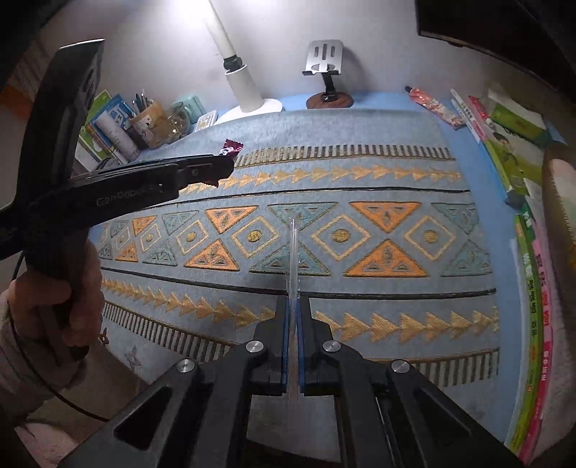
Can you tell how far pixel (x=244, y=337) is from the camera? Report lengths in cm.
20.4 cm

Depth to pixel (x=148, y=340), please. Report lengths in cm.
22.7 cm

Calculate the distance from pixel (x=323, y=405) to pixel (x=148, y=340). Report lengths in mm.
227 mm

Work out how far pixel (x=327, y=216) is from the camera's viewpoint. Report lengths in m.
0.244 m

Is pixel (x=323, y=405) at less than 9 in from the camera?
yes

